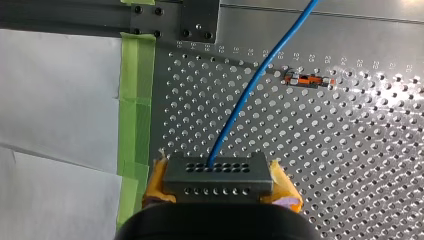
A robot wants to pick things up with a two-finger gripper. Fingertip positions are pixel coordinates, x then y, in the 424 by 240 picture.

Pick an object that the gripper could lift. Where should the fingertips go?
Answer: [[303, 98], [309, 62]]

